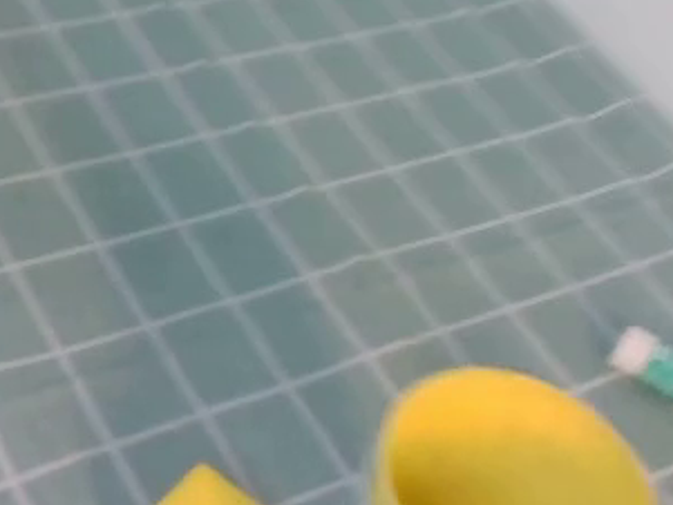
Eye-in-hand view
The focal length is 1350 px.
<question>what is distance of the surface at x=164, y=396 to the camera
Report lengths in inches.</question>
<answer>About 20.3 in from the camera.</answer>
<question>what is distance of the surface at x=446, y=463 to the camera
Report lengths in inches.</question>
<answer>About 15.5 in from the camera.</answer>
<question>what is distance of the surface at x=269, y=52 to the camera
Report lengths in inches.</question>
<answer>About 26.7 in from the camera.</answer>
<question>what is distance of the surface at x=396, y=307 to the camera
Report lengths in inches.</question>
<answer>About 23.0 in from the camera.</answer>
